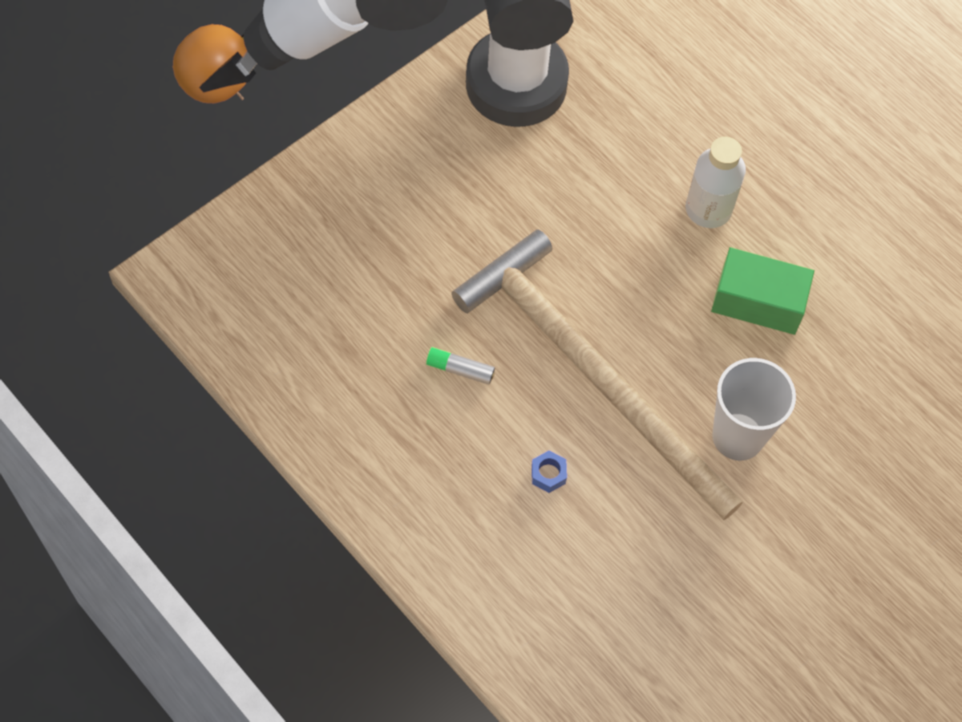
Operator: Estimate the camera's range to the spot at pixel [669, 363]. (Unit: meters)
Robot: 1.66
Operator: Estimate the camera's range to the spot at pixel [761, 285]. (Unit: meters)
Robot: 1.64
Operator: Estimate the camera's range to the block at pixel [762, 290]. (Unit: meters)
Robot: 1.64
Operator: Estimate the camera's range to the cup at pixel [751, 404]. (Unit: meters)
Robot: 1.61
